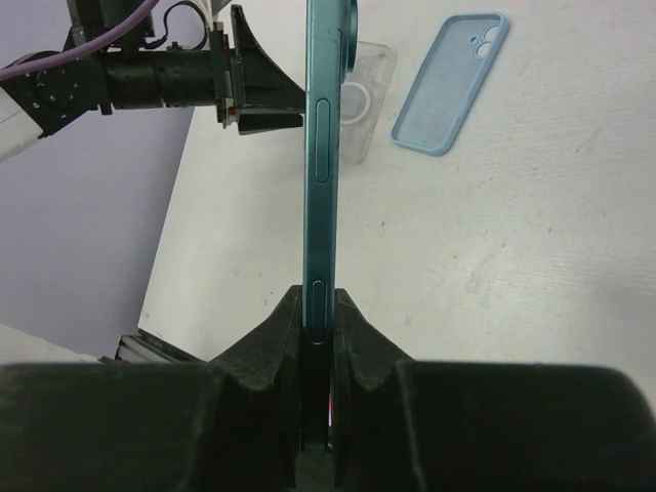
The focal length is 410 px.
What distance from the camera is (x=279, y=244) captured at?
547mm

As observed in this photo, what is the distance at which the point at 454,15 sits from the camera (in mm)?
428

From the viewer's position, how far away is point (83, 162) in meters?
0.73

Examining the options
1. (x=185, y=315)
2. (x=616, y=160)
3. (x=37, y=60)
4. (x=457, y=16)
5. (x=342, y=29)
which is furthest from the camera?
(x=185, y=315)

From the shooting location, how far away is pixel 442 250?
1.258 ft

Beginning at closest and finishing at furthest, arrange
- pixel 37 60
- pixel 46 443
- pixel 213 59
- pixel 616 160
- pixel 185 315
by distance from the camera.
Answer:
pixel 46 443
pixel 616 160
pixel 37 60
pixel 213 59
pixel 185 315

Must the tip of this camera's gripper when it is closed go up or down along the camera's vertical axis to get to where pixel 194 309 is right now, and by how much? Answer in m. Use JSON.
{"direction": "down", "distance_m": 0.086}

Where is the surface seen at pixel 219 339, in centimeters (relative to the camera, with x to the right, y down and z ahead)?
(-15.6, 14.0, 59.1)

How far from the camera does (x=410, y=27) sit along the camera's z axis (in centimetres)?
47.6

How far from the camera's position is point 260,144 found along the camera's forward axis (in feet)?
2.08

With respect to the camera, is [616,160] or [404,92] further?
[404,92]

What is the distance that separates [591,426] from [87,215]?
33.60 inches

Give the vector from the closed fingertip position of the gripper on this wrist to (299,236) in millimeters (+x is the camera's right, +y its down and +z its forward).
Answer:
(-31, -29, 374)

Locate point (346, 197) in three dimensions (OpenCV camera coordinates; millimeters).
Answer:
(25, -56, 483)

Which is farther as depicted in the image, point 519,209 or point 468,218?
point 468,218

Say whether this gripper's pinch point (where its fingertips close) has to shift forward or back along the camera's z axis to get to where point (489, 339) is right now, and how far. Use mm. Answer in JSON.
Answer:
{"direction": "forward", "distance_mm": 187}

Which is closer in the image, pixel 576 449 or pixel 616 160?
pixel 576 449

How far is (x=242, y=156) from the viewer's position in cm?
66.3

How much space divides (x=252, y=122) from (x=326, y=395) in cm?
42.7

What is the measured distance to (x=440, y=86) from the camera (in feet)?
1.40

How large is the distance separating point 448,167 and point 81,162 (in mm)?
661

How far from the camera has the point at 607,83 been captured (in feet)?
1.05

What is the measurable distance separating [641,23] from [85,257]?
0.84 meters

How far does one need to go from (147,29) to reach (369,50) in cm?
26.7

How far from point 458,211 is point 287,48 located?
429 millimetres

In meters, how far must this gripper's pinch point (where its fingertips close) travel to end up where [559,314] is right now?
0.24

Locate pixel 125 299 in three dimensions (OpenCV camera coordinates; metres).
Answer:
(-0.401, 0.111, 0.804)
